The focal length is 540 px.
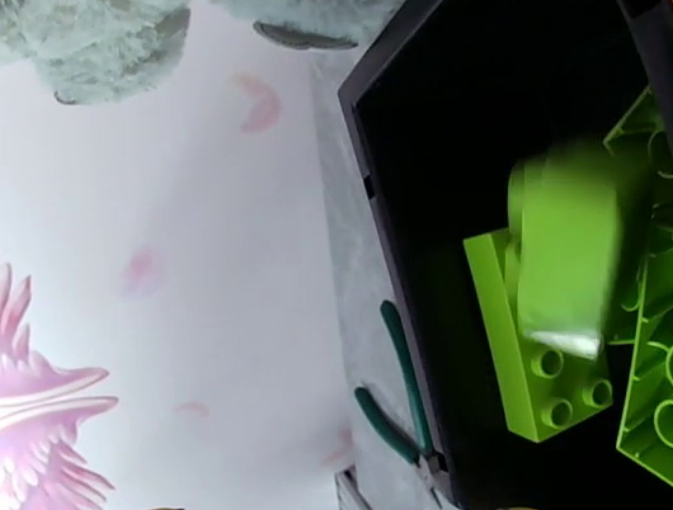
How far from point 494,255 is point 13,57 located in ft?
0.467

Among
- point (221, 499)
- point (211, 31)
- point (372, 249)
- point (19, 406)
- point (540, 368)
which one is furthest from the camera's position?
point (221, 499)

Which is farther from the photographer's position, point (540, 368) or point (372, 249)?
point (372, 249)

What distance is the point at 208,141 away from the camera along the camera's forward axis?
1.569 feet

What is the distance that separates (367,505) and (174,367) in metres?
0.268

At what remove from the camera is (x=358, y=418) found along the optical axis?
501 mm

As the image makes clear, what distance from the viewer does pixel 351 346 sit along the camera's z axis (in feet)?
1.561

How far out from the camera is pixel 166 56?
0.145 metres

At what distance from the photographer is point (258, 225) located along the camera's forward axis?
521mm

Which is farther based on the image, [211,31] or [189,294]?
[189,294]

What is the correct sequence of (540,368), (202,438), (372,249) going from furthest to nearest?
(202,438), (372,249), (540,368)

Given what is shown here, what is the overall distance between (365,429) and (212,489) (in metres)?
0.243

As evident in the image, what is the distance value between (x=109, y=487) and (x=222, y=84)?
0.473 metres

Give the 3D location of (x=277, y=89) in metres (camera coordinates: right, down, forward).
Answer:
(-0.055, -0.155, 0.484)

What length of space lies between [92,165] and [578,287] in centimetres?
43.8

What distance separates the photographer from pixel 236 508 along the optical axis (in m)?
0.628

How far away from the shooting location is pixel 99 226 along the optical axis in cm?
46.5

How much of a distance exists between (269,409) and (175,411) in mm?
109

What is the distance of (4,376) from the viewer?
0.470m

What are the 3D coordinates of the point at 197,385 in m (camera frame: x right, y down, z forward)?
(-0.149, 0.139, 0.552)

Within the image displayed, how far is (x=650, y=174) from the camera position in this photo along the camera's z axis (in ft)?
0.394

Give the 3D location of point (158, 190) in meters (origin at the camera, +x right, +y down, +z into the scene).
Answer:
(-0.165, -0.060, 0.476)

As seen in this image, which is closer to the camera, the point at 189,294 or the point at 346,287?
the point at 346,287
